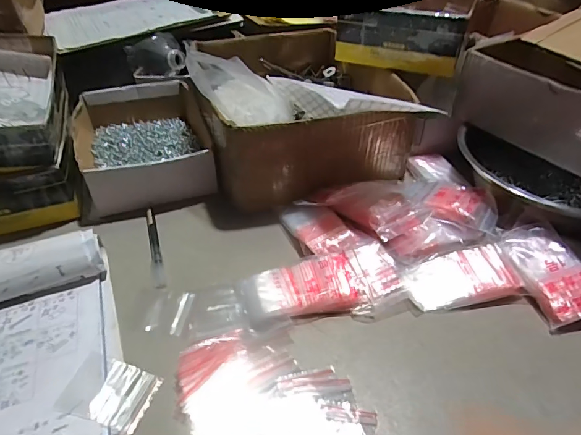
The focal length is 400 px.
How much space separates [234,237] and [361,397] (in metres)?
0.230

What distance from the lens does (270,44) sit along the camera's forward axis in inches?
28.02

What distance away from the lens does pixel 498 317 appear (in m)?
0.404

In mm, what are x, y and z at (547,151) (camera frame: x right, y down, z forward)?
(318, -81, 496)

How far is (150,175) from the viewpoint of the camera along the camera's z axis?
539mm

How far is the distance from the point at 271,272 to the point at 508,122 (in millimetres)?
371

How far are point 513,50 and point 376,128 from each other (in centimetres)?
25.4

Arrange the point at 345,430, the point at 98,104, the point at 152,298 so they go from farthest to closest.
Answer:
the point at 98,104 → the point at 152,298 → the point at 345,430

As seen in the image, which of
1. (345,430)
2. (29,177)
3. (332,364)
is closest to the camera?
(345,430)

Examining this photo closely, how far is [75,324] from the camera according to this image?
374 mm

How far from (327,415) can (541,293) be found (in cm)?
24.8

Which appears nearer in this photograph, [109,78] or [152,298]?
[152,298]

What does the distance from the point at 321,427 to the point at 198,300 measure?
0.172 m

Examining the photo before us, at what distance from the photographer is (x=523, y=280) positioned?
414mm

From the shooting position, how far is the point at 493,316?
40.4 cm

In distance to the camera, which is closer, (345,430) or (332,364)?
(345,430)

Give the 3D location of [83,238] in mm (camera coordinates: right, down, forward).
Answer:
(-211, 22, 410)

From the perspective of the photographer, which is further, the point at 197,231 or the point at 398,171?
the point at 398,171

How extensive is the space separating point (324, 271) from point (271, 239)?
3.56 inches

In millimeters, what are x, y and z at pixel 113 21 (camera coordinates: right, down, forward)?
(-336, -372, 762)

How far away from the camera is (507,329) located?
0.393 metres

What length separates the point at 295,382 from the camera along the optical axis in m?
0.341

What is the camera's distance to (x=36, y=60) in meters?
0.604
